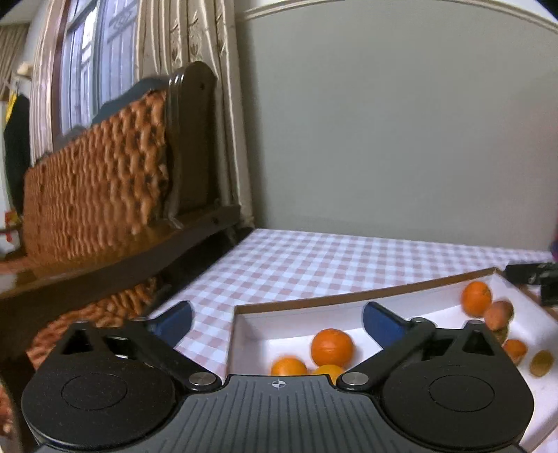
Which is nearer to the camera, would you say: the spot at 329,141 or the shallow white tray at 300,314? -> shallow white tray at 300,314
What's the range from the camera to the spot at 74,115, in cm? Round it. -> 119
Does the camera see the spot at 220,97 from a shorter distance than the pink-and-white checked cloth at 314,258? -> Nope.
How far into the scene is the spot at 218,222, counting from the camera, in cm? Round it. -> 50
what is distance of the dark wooden chair at 105,181 to the camera
I need it in cm. Round it. -> 53
